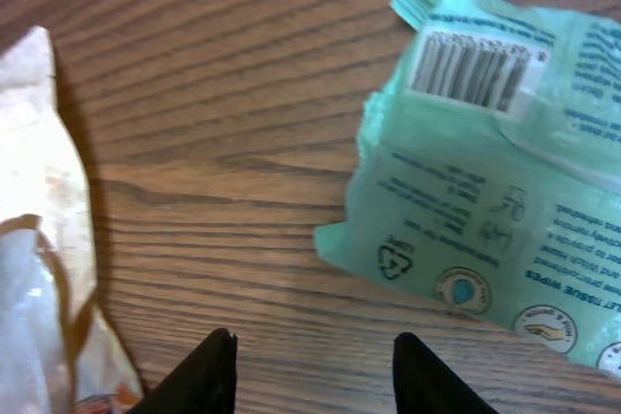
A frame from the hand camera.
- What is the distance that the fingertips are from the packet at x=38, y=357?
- 11.7 cm
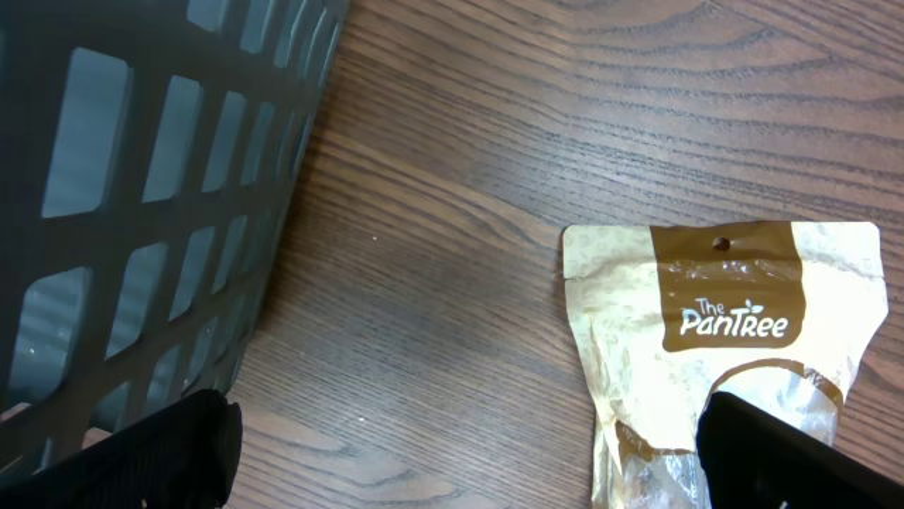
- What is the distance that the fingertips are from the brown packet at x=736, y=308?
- 18.2 cm
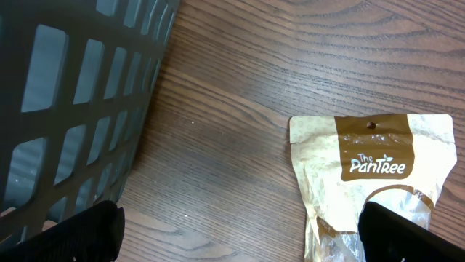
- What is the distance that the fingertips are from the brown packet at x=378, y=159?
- 18.2 cm
